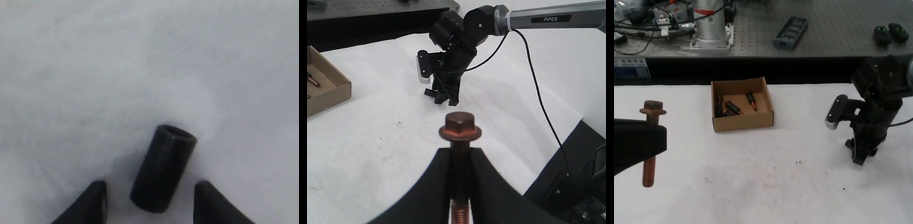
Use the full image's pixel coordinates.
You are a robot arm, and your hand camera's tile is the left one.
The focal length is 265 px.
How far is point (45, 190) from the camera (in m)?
0.129
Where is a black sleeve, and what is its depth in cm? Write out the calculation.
Position in the image: (164, 168)
Endpoints: (143, 161), (180, 177)
Apparent size = √((180 - 143)² + (177 - 161)²) = 40 px
True size ≈ 1.8 cm
Depth = focal length × true size / apparent size = 265 × 1.8 / 40 = 11.9 cm
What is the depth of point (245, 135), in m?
0.137
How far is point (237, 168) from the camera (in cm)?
14.1
